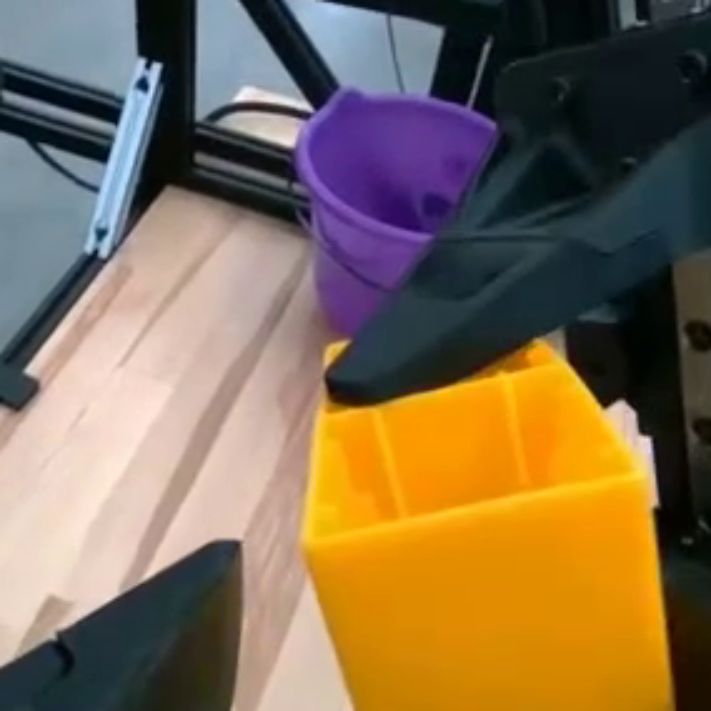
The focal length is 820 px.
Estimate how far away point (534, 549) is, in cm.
7.4
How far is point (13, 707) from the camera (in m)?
0.063
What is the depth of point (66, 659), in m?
0.071
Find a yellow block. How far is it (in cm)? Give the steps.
Location: (474, 537)
Edges: (340, 669), (656, 580)
Apparent size = √((656 − 340)² + (669 − 580)²) = 328 px
True size ≈ 3.1 cm
Distance from the camera = focal length × true size ÷ apparent size = 820 × 3.1 ÷ 328 = 7.8 cm
